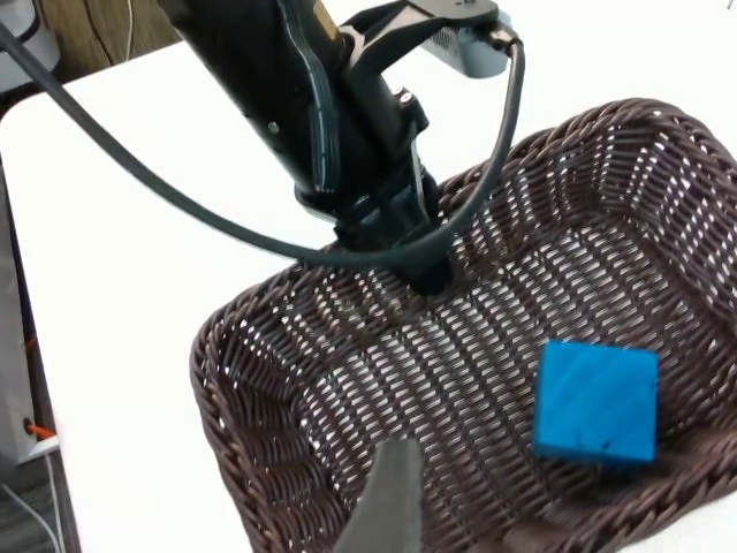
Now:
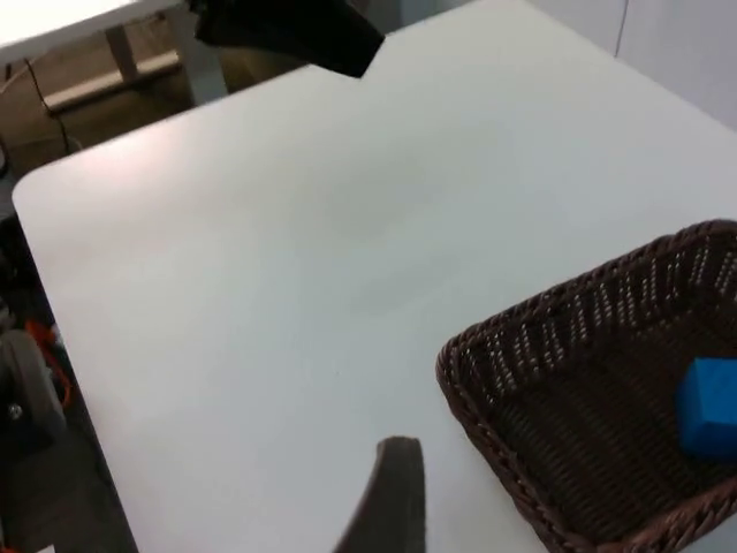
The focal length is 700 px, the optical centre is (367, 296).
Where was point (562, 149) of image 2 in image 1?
hidden
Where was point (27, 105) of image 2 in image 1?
out of view
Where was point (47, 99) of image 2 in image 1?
out of view
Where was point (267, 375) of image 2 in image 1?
hidden
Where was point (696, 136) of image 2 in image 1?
out of view
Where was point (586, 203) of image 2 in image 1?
hidden
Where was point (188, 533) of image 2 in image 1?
out of view
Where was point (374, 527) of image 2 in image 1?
on the gripper
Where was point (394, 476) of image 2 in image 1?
on the gripper
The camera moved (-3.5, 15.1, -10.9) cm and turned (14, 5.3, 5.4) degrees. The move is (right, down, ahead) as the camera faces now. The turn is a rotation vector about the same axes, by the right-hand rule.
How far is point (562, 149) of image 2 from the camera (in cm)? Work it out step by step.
Same point in image 1: hidden, so can't triangulate
Estimated depth: about 76.2 cm
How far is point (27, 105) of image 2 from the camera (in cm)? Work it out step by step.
Same point in image 1: out of view, so can't triangulate
Estimated depth: about 225.2 cm
